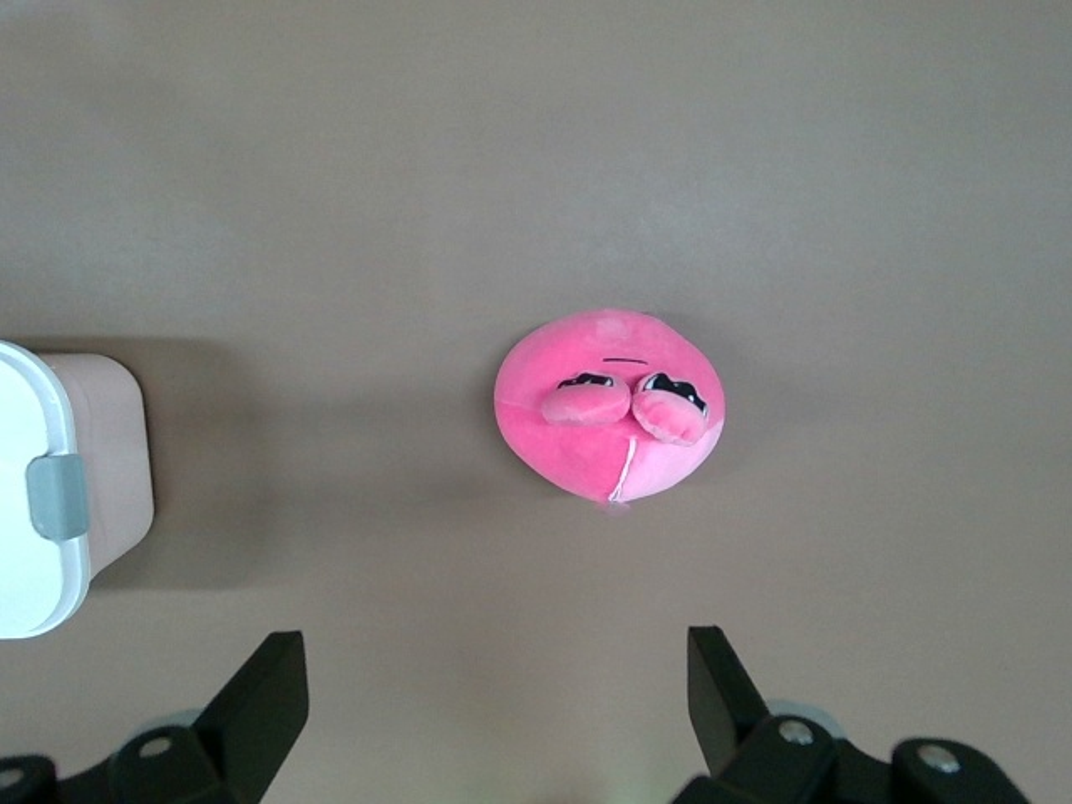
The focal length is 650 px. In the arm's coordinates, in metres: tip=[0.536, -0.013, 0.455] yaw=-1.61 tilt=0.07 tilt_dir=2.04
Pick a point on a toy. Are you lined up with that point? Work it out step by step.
Toy: at (608, 401)
Going straight down, the gripper lands at: (545, 422)
Offset right in the picture ≈ 0.044 m
Offset up in the picture ≈ 0.021 m
Picture right, in the arm's axes = (cos(yaw), sin(yaw)) = (cos(-1.61), sin(-1.61)) = (-0.039, -0.999)
Picture up, in the arm's axes = (-sin(yaw), cos(yaw)) = (0.999, -0.039)
Move = offset right * picture right + offset up * picture up = 0.044 * (-0.039, -0.999) + 0.021 * (0.999, -0.039) = (0.019, -0.045) m
New position = tip + move = (0.536, -0.013) + (0.019, -0.045) = (0.555, -0.058) m
Length of the move = sqrt(0.019^2 + (-0.045)^2) = 0.049 m
Lined up (within 0.02 m)? 0.049 >= 0.02, so no
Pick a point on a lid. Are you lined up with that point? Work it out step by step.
Lid: at (42, 478)
Going straight down, the gripper lands at: (545, 422)
Offset right in the picture ≈ -0.321 m
Offset up in the picture ≈ -0.021 m
Picture right, in the arm's axes = (cos(yaw), sin(yaw)) = (cos(-1.61), sin(-1.61)) = (-0.039, -0.999)
Picture up, in the arm's axes = (-sin(yaw), cos(yaw)) = (0.999, -0.039)
Move = offset right * picture right + offset up * picture up = -0.321 * (-0.039, -0.999) + (-0.021) * (0.999, -0.039) = (-0.008, 0.321) m
New position = tip + move = (0.536, -0.013) + (-0.008, 0.321) = (0.528, 0.308) m
Length of the move = sqrt((-0.008)^2 + 0.321^2) = 0.321 m
Lined up (within 0.02 m)? 0.321 >= 0.02, so no
